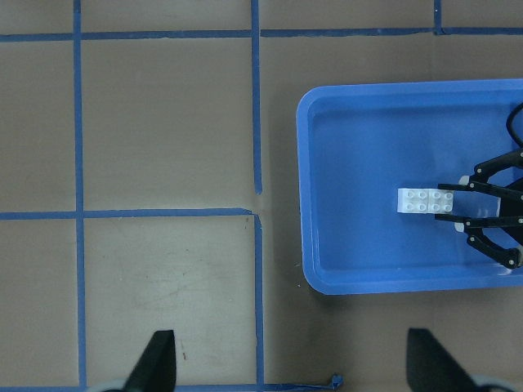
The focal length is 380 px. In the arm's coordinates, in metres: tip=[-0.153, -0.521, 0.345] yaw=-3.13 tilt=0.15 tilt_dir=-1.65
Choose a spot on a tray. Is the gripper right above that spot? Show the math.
Tray: at (373, 140)
Spot straight below the gripper: (271, 249)
Error right in the picture ≈ 0.140 m
Error up in the picture ≈ 0.143 m
Picture right, in the arm's axes = (cos(yaw), sin(yaw)) = (cos(-3.13), sin(-3.13)) = (-1.000, -0.012)
Picture up, in the arm's axes = (-sin(yaw), cos(yaw)) = (0.012, -1.000)
Move = error right × picture right + error up × picture up = 0.140 × (-1.000, -0.012) + 0.143 × (0.012, -1.000) = (-0.138, -0.145) m
Target = tip + move = (-0.153, -0.521) + (-0.138, -0.145) = (-0.291, -0.666) m
Distance to move = √((-0.138)² + (-0.145)²) = 0.200 m
Lined up (within 0.02 m)? 0.200 ≥ 0.02, so no
